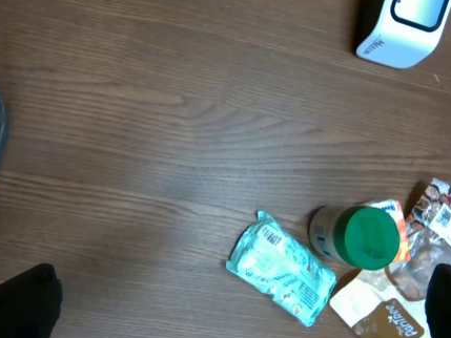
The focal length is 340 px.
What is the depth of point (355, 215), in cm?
35.3
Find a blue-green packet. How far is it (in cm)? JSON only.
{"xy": [271, 261], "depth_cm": 39.0}
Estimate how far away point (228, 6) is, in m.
0.439
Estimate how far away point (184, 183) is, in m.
0.403
